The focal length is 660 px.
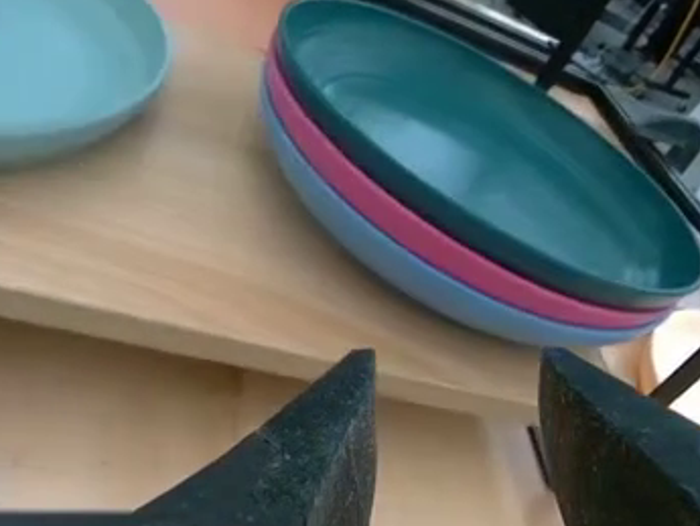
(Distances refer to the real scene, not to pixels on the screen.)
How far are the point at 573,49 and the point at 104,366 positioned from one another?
288 mm

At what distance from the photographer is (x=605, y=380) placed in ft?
0.288

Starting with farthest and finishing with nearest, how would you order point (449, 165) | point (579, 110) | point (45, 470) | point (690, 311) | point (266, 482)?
1. point (579, 110)
2. point (690, 311)
3. point (449, 165)
4. point (45, 470)
5. point (266, 482)

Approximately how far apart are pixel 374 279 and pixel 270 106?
7.1 cm

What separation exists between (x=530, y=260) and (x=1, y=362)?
0.542 ft

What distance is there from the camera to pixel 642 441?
6.9 centimetres

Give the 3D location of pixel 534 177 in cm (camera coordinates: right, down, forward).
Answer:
(9.2, -4.2, 31.8)

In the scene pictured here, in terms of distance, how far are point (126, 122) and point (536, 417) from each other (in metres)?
0.184

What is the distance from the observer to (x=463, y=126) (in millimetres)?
331

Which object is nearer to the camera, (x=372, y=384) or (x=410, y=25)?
(x=372, y=384)

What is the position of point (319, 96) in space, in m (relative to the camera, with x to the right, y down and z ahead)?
(-0.009, -0.051, 0.203)

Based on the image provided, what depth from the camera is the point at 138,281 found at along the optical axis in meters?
0.196

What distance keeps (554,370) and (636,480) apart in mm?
27

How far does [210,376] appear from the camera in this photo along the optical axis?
9.45 inches

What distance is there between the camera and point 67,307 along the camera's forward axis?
0.602ft

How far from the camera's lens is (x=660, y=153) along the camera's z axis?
59.2 centimetres

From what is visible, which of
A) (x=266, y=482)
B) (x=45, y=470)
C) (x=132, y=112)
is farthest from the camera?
(x=132, y=112)

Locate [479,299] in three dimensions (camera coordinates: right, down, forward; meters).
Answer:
(0.041, 0.011, 0.201)

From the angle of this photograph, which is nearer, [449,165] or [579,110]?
[449,165]

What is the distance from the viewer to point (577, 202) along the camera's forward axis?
0.304 metres

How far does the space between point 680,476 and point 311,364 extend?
0.489ft

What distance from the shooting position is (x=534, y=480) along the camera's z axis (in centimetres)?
26.6

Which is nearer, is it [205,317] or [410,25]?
[205,317]
